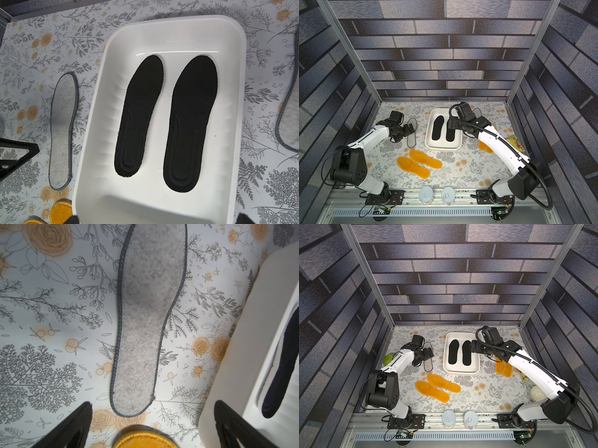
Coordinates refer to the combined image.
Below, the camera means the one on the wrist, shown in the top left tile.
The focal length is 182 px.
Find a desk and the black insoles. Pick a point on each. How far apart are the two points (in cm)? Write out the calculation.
Desk: at (286, 183), depth ≈ 27.2 cm
Black insoles: at (141, 116), depth ≈ 35.5 cm
Difference across the image ≈ 24.3 cm
Depth difference = 35.5 - 27.2 = 8.3 cm
Straight-line distance = √(difference across the image² + depth difference²) = √(24.3² + 8.3²) = 25.7 cm
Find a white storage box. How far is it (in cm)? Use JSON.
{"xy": [238, 126], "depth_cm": 24.3}
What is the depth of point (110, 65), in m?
0.35
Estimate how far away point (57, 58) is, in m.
0.49
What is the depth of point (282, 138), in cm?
28.2
